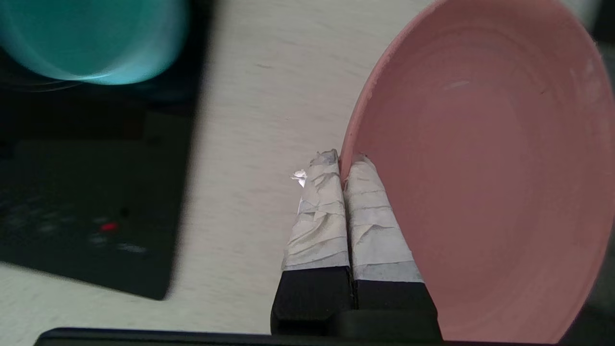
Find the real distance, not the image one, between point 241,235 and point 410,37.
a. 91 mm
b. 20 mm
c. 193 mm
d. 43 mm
c.
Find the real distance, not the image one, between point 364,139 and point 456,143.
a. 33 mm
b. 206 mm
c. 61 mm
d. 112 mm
c.
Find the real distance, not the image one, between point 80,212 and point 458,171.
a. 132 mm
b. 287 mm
b.
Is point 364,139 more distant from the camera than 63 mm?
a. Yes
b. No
a.
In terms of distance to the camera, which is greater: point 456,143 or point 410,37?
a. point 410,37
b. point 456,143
b.
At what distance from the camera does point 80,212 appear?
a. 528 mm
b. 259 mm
b.
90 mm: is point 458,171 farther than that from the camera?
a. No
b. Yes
b.
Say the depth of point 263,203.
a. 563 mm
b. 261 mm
b.
